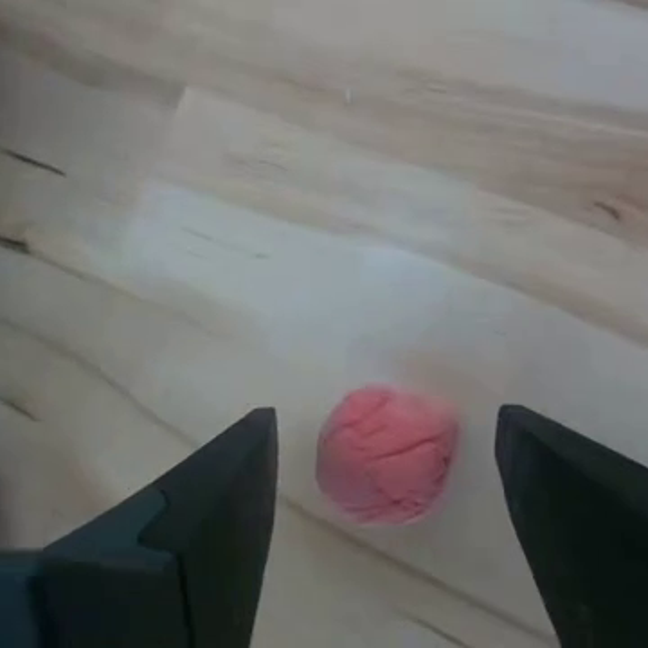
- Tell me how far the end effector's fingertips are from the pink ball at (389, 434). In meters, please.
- 0.007 m.
